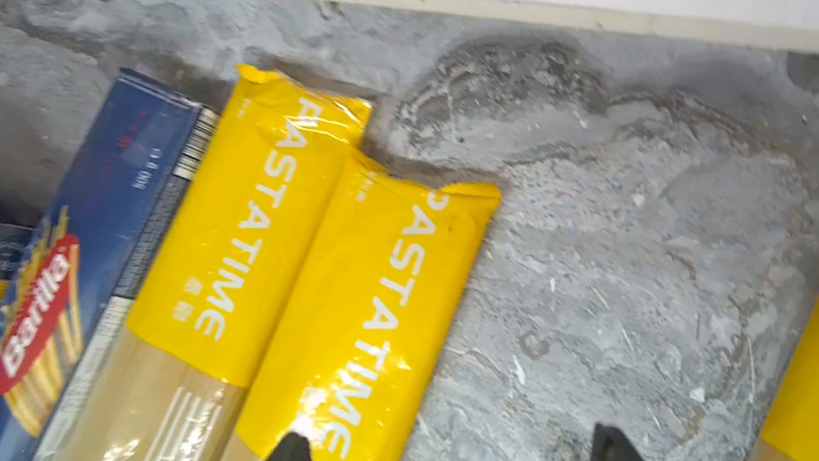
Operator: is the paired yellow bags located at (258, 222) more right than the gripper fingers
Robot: No.
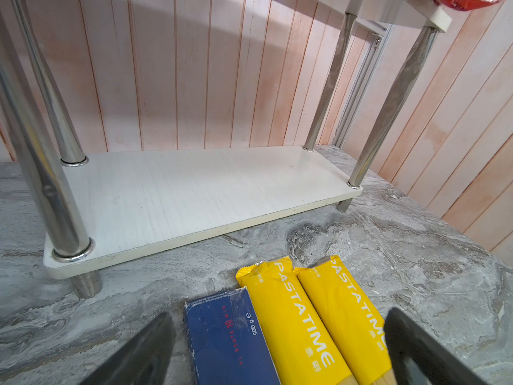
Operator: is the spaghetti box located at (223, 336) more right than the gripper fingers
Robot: No.
